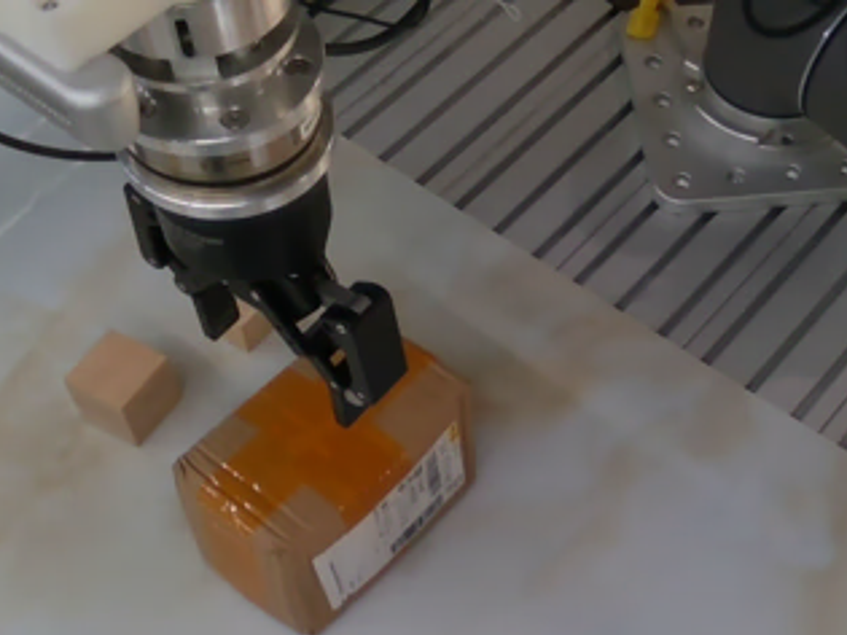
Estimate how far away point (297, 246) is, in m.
0.53
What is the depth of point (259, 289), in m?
0.56
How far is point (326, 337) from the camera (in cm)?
58.0
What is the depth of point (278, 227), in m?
0.51
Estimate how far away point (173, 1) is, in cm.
41.0
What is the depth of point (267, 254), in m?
0.52
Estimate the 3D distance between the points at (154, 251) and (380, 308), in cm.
14.0
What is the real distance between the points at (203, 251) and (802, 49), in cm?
56.2
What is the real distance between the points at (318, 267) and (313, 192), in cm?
4.1
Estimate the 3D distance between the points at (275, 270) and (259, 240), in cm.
2.1
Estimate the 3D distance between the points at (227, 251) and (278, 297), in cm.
5.1
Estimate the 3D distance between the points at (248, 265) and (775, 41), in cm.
55.4
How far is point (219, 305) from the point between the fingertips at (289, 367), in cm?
4.8
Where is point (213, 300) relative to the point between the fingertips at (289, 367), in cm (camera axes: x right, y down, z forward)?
-3.7, -3.4, -1.0
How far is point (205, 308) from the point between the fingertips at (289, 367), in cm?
5.1
